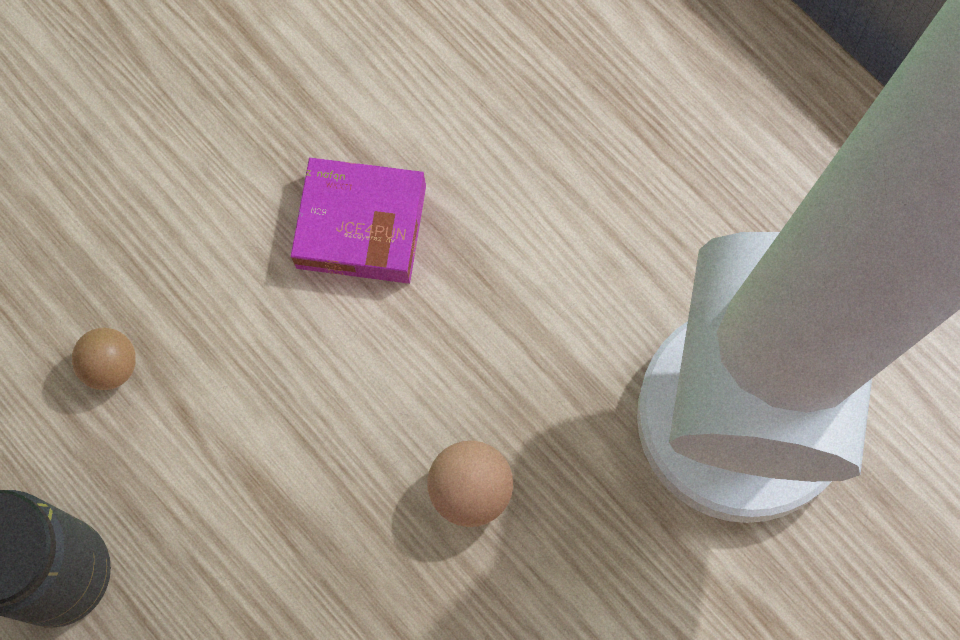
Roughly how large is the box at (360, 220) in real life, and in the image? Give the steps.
True span ≈ 8.4 cm
Edges: (299, 212), (418, 228)
Apparent span = sqrt((418 - 299)^2 + (228 - 212)^2) = 120 px
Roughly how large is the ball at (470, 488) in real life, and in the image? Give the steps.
True span ≈ 5.5 cm
Edges: (470, 441), (470, 526)
Apparent span = 526 - 441 = 85 px
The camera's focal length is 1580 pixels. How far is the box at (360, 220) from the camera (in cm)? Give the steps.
Depth = focal length * true span / apparent span = 1580 * 8.4 / 120 = 110.6 cm
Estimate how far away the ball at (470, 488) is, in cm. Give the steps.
Depth = focal length * true span / apparent span = 1580 * 5.5 / 85 = 102.2 cm
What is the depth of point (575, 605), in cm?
104.9
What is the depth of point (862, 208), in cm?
60.8
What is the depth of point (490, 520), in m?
1.035
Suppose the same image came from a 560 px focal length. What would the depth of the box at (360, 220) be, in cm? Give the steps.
Depth = focal length * true span / apparent span = 560 * 8.4 / 120 = 39.2 cm
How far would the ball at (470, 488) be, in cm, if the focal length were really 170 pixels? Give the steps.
Depth = focal length * true span / apparent span = 170 * 5.5 / 85 = 11.0 cm
